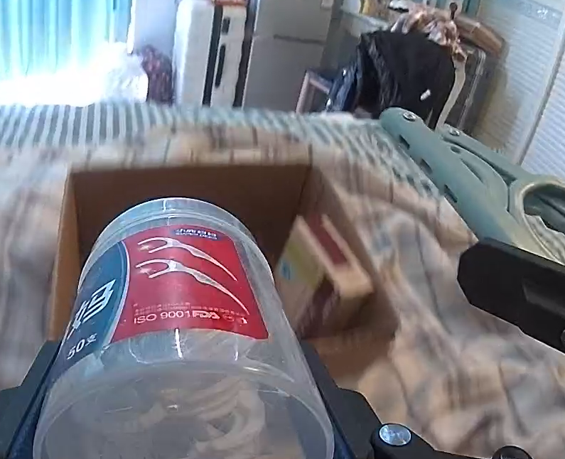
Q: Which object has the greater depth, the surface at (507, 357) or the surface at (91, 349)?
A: the surface at (507, 357)
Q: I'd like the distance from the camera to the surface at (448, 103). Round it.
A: 99 inches
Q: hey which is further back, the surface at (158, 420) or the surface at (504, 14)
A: the surface at (504, 14)
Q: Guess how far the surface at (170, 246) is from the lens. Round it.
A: 4 inches
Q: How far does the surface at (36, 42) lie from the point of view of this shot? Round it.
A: 77 inches
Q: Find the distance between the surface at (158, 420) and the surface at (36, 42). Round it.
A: 99 inches
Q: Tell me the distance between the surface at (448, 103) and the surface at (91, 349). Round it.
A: 110 inches
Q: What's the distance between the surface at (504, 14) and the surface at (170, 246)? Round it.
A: 122 inches
